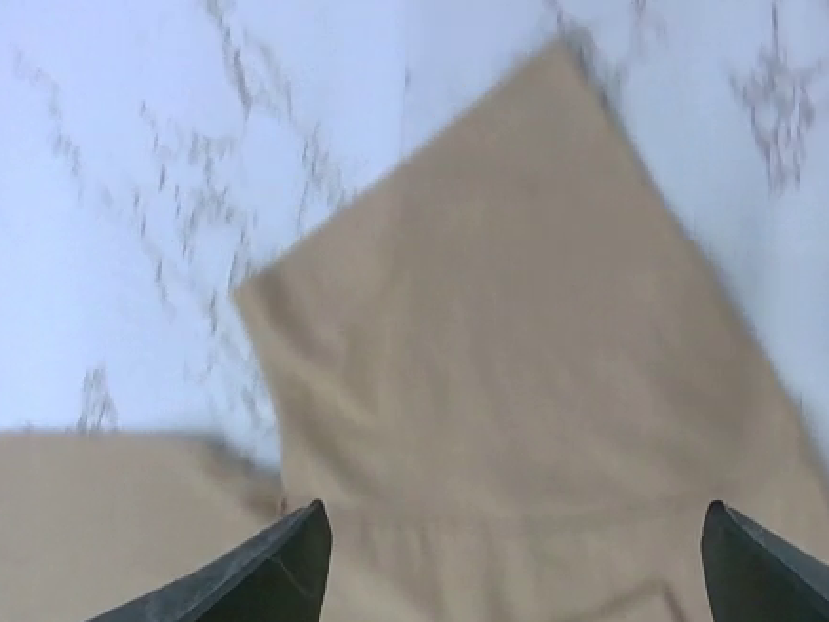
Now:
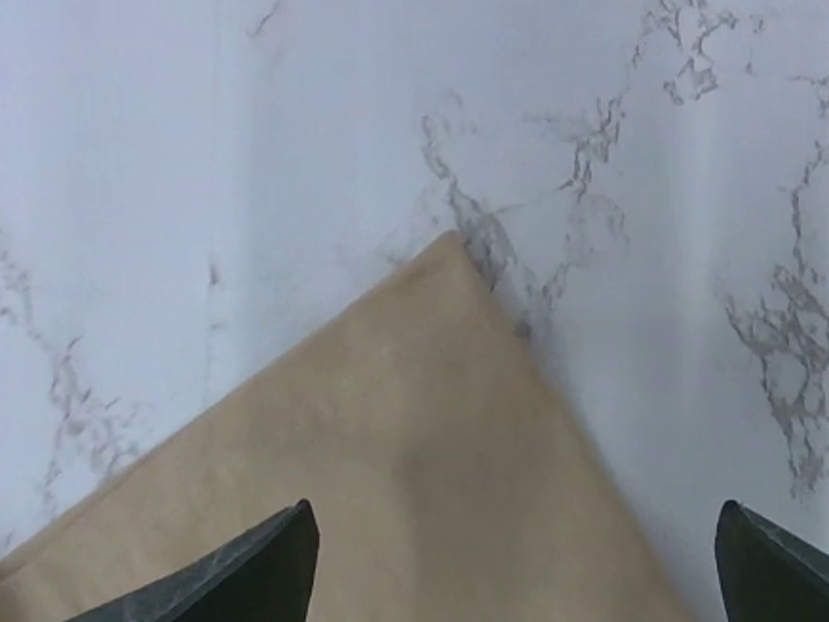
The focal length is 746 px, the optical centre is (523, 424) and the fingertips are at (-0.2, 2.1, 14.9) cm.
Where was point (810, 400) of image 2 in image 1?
[782, 134]
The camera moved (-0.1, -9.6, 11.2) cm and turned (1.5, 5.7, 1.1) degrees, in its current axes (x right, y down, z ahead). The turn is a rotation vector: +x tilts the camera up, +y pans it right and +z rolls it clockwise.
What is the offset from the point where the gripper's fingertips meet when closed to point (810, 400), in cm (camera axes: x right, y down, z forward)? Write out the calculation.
In image 1: (782, 134)
Lens distortion: small
Without the rotation = (782, 134) rotated by (-1.5, -5.7, -1.1) degrees = (694, 160)
Parallax in y = 160 - 400 = -240 px
Pixels from centre = 160 - 424 = -264 px
Depth = (focal length · move down - pixels from centre · move ahead) / parallax = (746 · (-9.6) - (-264) · 11.2) / (-240) = (-7161.6 - (-2956.8)) / (-240) = -4204.8 / (-240) = 17.5 cm
Right of the camera = (x - centre x) · depth / focal length = (810 - 523) · 17.5 / 746 = 6.7 cm
Down from the camera = (y - centre y) · depth / focal length = (400 - 424) · 17.5 / 746 = -0.6 cm
Offset = (right, down, depth) - fingertips = (6.7, -0.6, 17.5) - (-0.2, 2.1, 14.9) = (6.9, -2.7, 2.6) cm
If I closed now, would that point be between the fingertips? no
